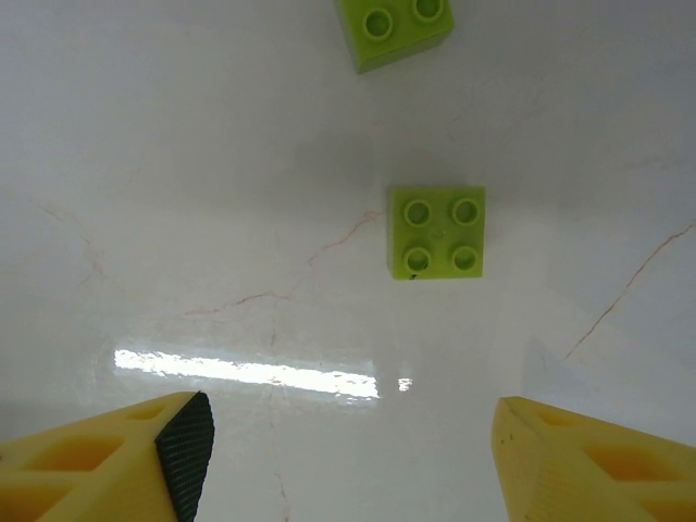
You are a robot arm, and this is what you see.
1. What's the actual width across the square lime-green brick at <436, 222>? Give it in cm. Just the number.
3.3
